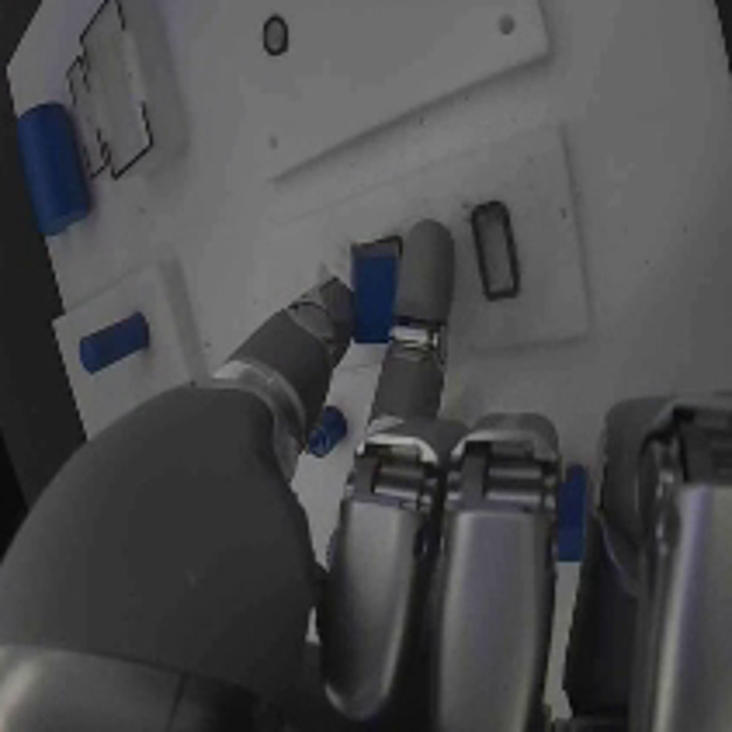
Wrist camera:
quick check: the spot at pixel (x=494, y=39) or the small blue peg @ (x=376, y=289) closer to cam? The nearer one is the spot at pixel (x=494, y=39).
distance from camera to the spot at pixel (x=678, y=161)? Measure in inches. Approximately 4.6 in.
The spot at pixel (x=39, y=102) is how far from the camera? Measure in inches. Close to 10.1 in.
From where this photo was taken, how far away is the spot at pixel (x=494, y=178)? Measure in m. The spot at pixel (x=494, y=178) sits about 0.138 m away.
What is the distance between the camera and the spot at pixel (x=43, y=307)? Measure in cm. Estimated at 33.7 cm.
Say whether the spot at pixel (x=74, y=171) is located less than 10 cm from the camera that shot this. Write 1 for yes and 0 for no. 0
